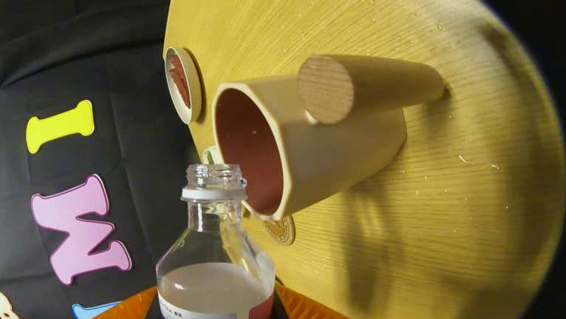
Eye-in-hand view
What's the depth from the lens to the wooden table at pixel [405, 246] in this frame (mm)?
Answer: The depth is 201 mm.
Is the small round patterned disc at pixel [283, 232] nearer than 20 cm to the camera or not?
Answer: no
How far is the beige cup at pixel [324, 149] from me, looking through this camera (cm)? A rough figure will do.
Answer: 12 cm, roughly.
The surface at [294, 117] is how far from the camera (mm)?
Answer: It's 113 mm away.
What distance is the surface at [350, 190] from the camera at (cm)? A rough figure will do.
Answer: That's 25 cm.
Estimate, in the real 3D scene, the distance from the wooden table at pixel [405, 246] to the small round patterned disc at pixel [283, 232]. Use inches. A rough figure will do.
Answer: I'd say 8 in.
